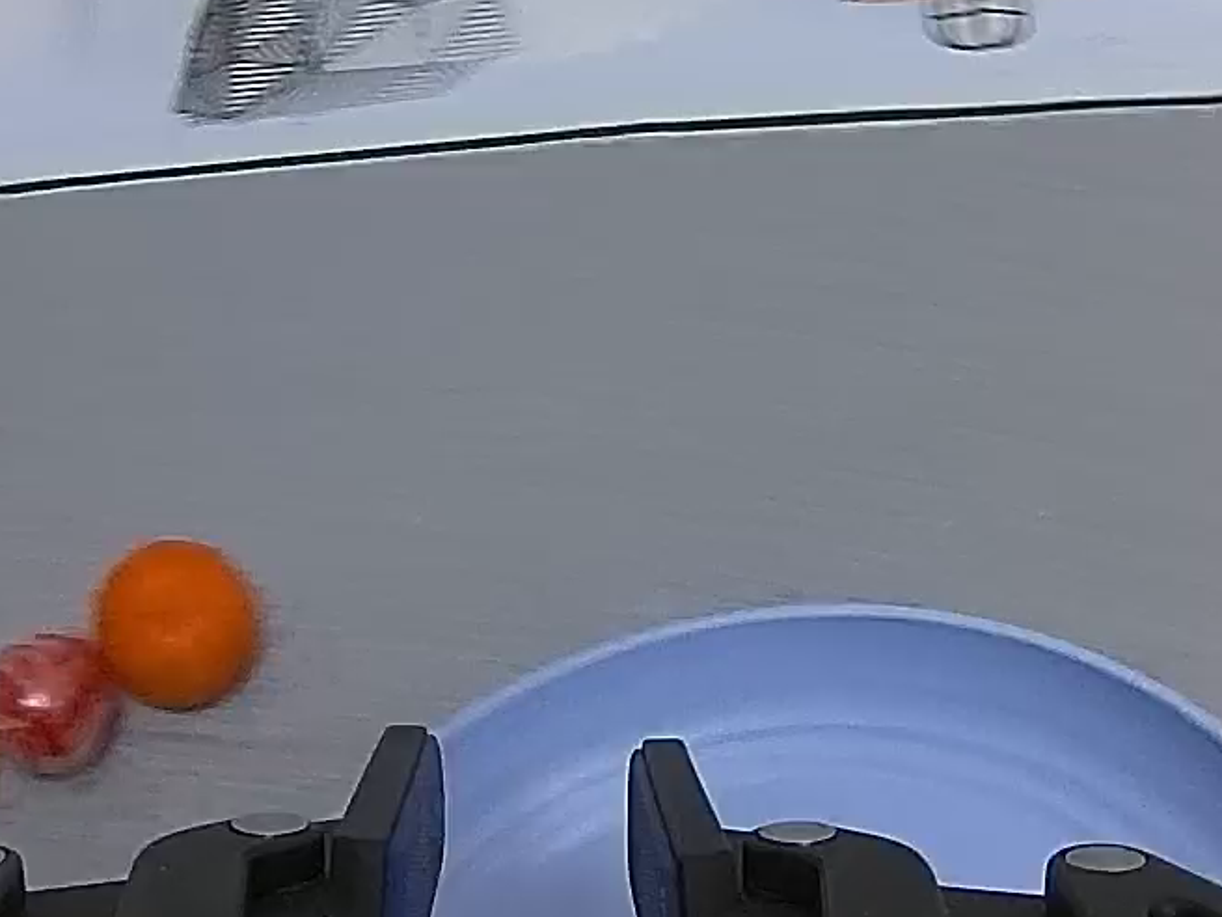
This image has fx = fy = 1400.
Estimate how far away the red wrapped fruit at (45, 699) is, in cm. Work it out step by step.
Physical span ≈ 3.1 cm
Edges: (13, 646), (87, 769)
Span in pixels = √((87 - 13)² + (769 - 646)²) = 144 px
Depth = focal length · physical span / span in pixels = 1400 · 3.1 / 144 = 30.1 cm
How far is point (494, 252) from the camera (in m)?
0.390
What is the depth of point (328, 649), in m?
0.305
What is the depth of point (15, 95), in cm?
50.7
